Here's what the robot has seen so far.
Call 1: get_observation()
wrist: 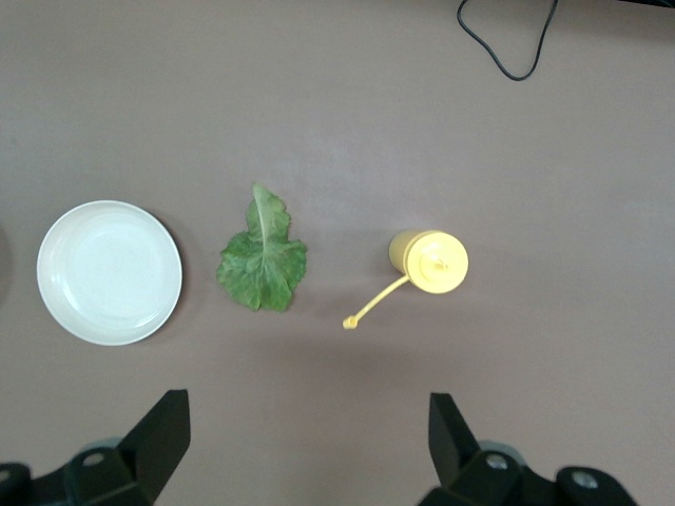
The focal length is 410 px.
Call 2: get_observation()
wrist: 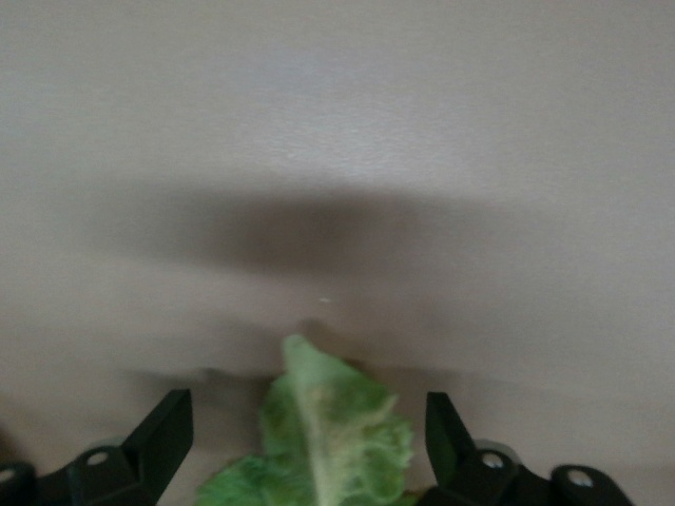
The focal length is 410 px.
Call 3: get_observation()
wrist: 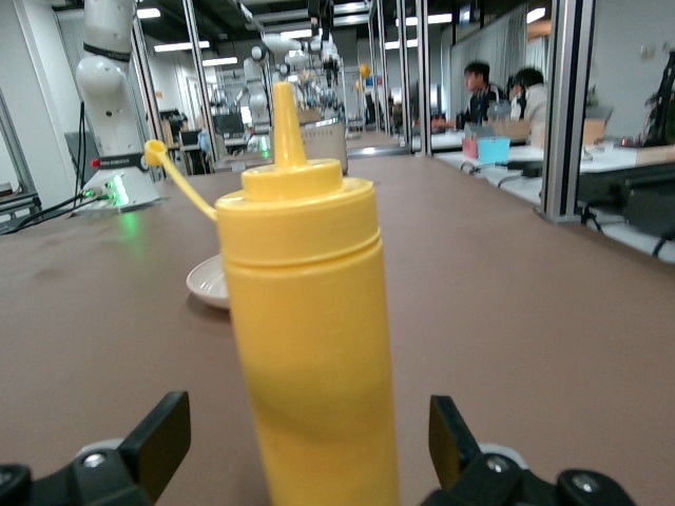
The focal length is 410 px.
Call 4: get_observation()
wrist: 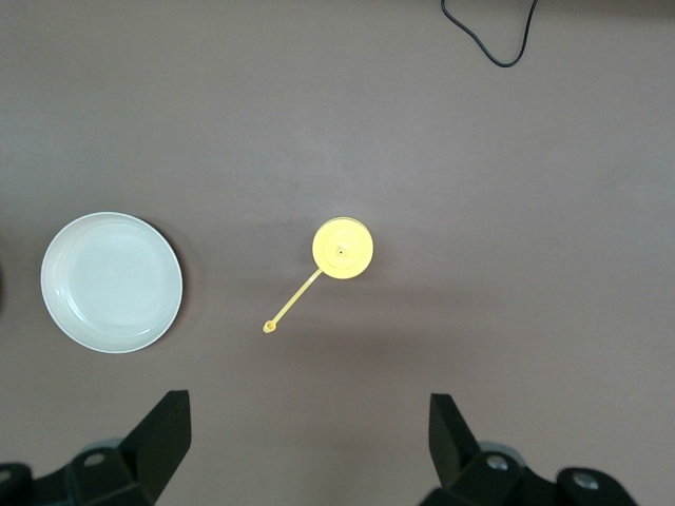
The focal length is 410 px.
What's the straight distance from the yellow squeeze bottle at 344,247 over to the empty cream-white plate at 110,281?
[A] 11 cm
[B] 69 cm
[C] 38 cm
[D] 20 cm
C
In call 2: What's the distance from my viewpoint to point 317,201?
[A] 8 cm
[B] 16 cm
B
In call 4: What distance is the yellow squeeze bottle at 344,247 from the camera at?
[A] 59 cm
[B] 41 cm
B
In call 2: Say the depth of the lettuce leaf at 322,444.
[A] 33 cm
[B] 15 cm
B
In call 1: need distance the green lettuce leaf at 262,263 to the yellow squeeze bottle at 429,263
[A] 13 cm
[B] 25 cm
B
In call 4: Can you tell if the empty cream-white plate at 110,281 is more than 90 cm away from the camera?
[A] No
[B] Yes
A
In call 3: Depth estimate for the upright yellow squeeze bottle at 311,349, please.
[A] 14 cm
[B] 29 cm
A
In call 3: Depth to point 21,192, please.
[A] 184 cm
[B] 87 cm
A
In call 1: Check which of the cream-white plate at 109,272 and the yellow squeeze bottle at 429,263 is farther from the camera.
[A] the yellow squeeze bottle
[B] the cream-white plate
B
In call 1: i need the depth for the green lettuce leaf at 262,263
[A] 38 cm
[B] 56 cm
B
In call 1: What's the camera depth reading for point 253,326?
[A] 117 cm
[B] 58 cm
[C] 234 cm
B
